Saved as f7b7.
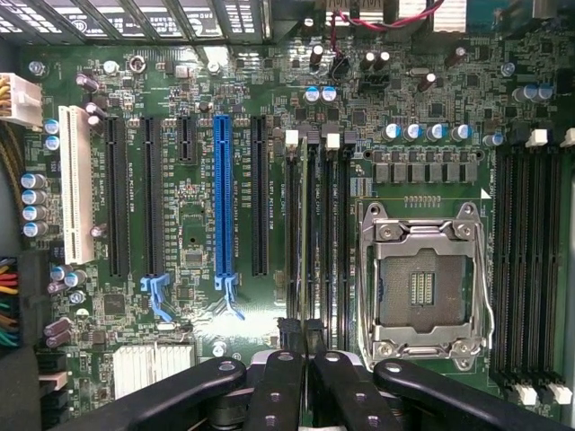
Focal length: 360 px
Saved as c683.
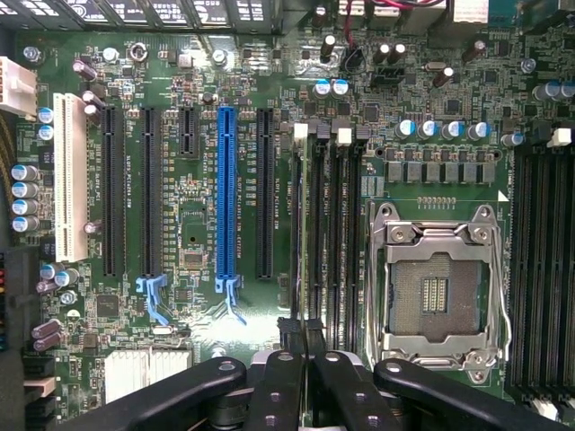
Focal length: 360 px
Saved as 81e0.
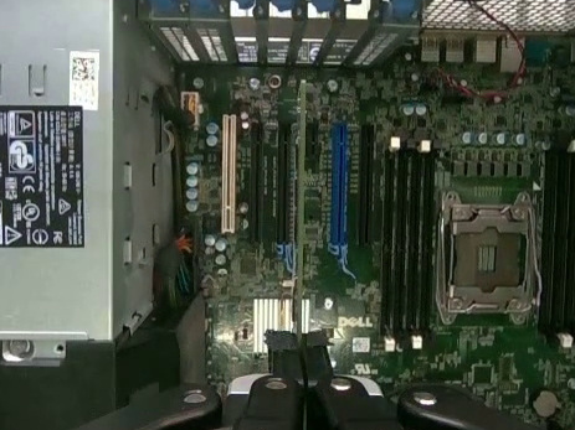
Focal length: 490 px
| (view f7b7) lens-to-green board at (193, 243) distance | 208 mm |
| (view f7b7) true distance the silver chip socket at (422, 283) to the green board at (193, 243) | 138 mm |
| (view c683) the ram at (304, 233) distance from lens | 189 mm |
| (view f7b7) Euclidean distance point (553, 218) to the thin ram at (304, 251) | 150 mm |
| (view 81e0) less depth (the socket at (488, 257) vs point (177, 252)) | point (177, 252) |
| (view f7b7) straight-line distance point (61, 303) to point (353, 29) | 230 mm |
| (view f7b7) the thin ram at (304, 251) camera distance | 203 mm |
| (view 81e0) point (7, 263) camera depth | 219 mm |
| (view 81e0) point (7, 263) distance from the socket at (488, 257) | 324 mm |
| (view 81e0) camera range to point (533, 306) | 385 mm |
